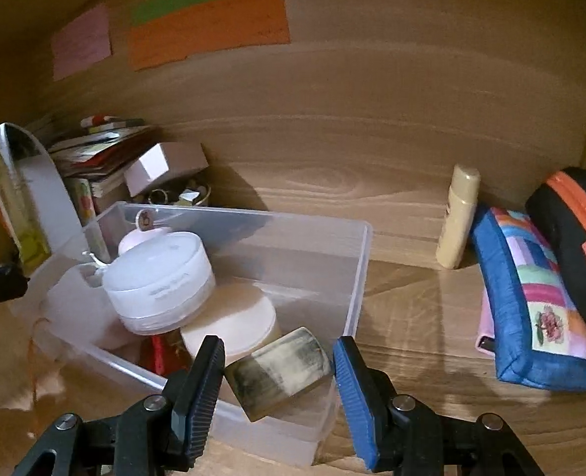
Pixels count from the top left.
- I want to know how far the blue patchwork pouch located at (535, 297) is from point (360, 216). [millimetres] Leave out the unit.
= 212
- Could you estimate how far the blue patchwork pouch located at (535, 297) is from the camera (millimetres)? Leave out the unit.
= 158
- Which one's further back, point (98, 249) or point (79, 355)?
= point (98, 249)
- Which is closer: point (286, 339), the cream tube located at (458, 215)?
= point (286, 339)
